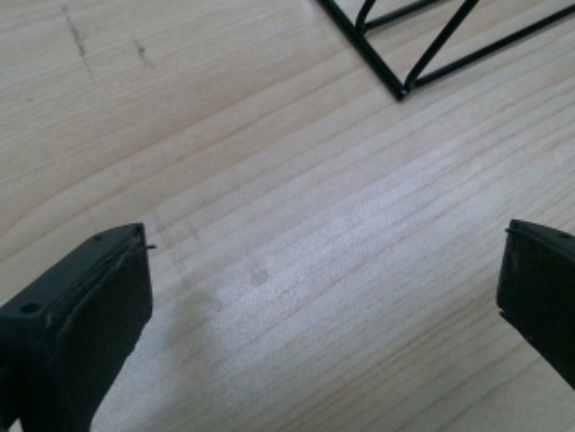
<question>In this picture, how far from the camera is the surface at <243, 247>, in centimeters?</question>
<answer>12.9</answer>
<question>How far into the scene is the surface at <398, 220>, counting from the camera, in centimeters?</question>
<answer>13.2</answer>
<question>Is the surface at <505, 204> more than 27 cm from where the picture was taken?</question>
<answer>nope</answer>
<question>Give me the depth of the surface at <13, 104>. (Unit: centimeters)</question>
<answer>14.8</answer>
